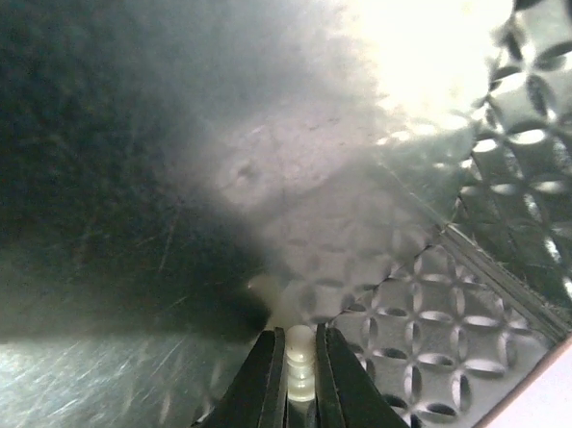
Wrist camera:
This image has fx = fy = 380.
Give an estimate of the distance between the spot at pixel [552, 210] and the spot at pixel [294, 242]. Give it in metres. 0.058 m
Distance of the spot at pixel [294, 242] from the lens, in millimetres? 78 mm
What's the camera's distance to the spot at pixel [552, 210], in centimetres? 8.1 cm
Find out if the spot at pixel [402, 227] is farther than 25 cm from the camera no
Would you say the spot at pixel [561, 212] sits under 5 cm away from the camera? no
